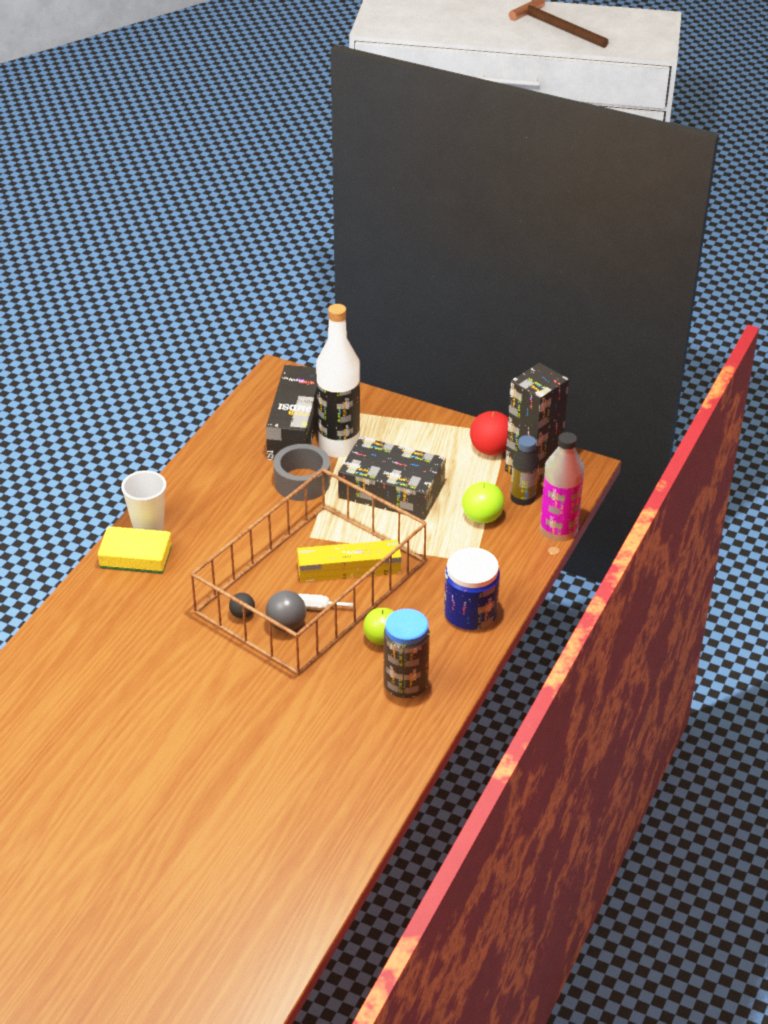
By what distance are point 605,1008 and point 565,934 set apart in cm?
21.3

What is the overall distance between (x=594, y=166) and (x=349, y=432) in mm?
662

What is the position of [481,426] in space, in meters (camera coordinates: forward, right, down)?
(3.131, 0.175, -0.153)

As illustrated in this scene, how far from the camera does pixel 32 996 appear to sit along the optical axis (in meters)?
2.333

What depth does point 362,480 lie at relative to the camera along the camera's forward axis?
303.6cm

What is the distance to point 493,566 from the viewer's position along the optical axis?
9.177ft

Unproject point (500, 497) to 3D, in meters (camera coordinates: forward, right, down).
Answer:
(3.007, 0.201, -0.025)

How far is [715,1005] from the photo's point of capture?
9.971 ft

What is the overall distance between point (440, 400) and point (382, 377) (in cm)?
13.8

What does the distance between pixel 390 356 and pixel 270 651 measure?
1081 millimetres

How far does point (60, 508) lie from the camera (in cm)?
400.1

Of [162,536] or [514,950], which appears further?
[162,536]

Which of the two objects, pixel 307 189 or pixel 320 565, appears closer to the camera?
pixel 320 565

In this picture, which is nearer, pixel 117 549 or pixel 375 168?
pixel 117 549

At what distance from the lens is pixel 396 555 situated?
2.918 meters

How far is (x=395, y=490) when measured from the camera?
3.022 m

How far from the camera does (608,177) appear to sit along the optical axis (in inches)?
125.35

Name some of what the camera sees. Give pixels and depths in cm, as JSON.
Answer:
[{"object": "jar", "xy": [471, 589], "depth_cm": 278.1}, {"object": "bottle", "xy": [562, 491], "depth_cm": 292.8}]
